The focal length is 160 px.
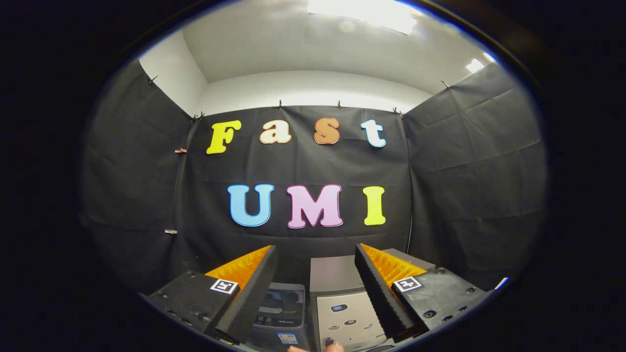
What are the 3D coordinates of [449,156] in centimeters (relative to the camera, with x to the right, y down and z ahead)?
(92.3, -21.3, 82.8)

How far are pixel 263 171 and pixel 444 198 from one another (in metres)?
1.278

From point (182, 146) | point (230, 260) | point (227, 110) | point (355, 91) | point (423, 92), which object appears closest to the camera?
point (230, 260)

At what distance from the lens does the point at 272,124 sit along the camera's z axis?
3.842 ft

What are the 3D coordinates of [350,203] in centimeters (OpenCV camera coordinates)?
(22.3, 15.8, 105.2)

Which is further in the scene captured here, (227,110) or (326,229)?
(227,110)

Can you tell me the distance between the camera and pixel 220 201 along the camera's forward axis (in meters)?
0.955

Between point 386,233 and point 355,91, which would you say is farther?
point 355,91

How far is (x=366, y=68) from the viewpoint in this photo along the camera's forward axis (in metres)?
1.884

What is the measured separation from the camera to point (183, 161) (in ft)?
3.231

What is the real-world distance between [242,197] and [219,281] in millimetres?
1017

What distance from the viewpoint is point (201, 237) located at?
86.5 cm

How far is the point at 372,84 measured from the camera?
1.972 m

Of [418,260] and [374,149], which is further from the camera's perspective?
[374,149]

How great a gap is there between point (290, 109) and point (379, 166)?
911mm

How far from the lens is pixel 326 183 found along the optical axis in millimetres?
1078

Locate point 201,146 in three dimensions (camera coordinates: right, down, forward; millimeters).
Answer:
(-968, -342, 1051)

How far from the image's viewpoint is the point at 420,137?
1089 mm

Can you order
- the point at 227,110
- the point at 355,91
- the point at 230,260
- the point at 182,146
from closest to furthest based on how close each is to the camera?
1. the point at 230,260
2. the point at 182,146
3. the point at 227,110
4. the point at 355,91

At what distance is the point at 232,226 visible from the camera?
36.32 inches

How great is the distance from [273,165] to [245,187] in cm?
25.7

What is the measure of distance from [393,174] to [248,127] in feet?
4.048

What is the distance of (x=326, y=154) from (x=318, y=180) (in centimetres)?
23.8
